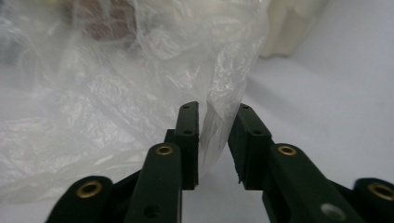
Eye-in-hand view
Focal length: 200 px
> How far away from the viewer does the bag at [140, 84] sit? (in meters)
The distance from the camera to the bag at [140, 84] is 0.165 m.
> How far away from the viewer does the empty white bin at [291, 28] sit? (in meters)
The distance from the camera to the empty white bin at [291, 28] is 0.182 m.
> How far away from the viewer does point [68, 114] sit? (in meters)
The distance from the camera to point [68, 114] is 0.153 m.
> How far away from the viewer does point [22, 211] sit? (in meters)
The distance from the camera to point [22, 211] is 0.111 m.
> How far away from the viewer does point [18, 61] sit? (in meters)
The distance from the camera to point [18, 61] is 0.182 m.
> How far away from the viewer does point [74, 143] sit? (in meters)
The distance from the camera to point [74, 143] is 0.137 m.
